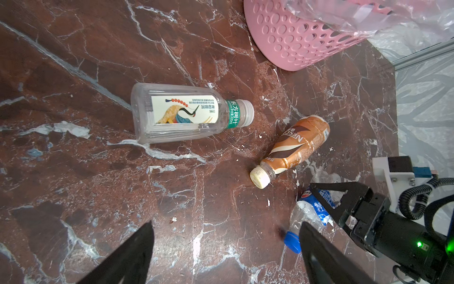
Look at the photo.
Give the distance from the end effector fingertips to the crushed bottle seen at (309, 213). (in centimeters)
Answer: 26.3 cm
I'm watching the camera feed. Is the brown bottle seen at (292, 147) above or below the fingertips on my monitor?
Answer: above
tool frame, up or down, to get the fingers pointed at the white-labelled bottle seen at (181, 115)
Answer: up
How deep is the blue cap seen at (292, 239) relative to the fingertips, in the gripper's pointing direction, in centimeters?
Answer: 11.9 cm
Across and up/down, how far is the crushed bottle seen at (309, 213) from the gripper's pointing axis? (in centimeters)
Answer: right: 15.6 cm; down: 15.5 cm
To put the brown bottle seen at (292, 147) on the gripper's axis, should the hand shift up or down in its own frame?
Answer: down
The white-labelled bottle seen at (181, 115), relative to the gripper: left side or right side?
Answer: left
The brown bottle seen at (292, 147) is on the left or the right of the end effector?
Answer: right
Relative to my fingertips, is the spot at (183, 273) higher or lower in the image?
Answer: lower
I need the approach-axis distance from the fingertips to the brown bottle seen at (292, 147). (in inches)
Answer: 6.7 in
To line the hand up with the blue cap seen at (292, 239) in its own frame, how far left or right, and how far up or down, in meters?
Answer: right: 0.121 m; down: 0.187 m
